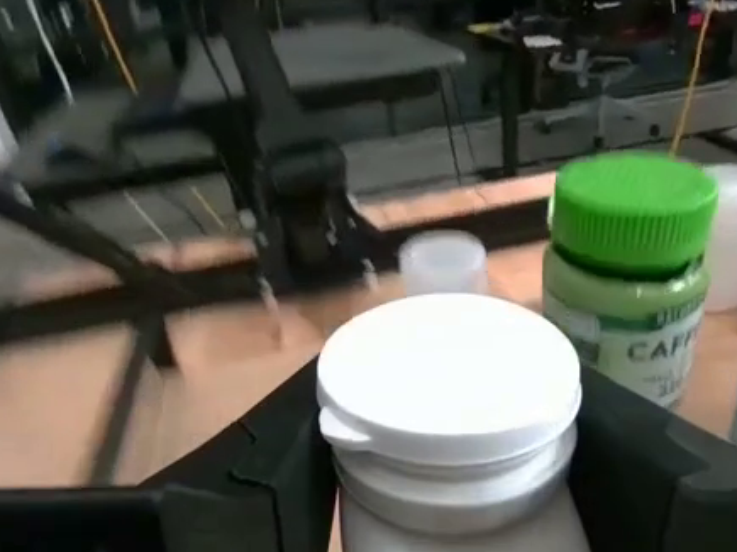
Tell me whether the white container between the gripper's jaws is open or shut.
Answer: It is shut, with its white lid on.
Estimate how far from the lens pixel (x=256, y=51) is.
Answer: 0.5 m
Pixel (x=107, y=29) and the ribbed green cap at pixel (x=632, y=205): distance?
Answer: 3.4 m
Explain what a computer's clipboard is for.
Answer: It temporarily holds copied or cut content so that it can be pasted somewhere else.
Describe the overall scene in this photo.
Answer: A black gripper holds a white container above a light wooden surface, with a few other containers standing nearby. Behind them is blurry dark equipment, and further back is a room with a table and a wheeled chair base.
does the ribbed green cap at pixel (x=632, y=205) sit closer to the lens than pixel (x=107, y=29) does
Answer: yes
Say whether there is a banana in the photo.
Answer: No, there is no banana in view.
Estimate the camera's range to pixel (x=99, y=39).
Answer: 2.9 m
